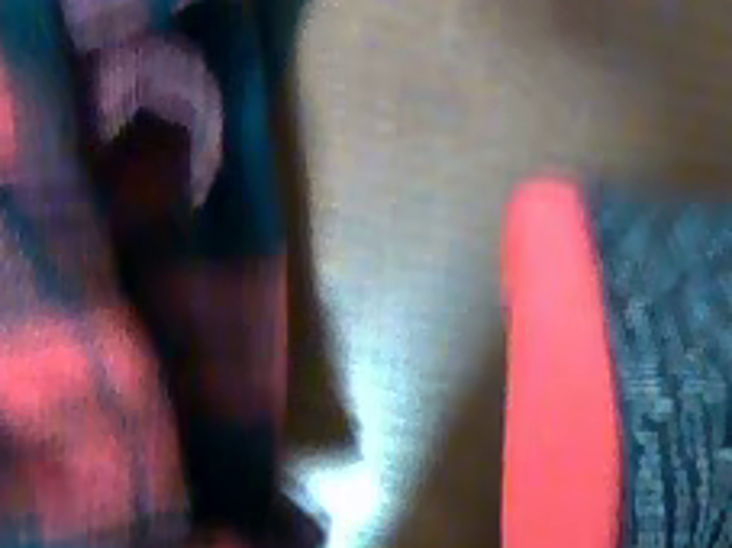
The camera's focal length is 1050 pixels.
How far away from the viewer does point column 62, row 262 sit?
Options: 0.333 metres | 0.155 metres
0.155 metres
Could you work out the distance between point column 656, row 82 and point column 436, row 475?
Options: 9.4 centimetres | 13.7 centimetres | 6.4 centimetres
9.4 centimetres
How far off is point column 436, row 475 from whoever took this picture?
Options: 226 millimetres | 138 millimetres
226 millimetres
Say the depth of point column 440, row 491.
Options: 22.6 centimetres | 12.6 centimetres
22.6 centimetres
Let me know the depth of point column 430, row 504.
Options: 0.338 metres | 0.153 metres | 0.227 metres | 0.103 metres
0.227 metres
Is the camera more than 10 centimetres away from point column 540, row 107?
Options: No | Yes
Yes
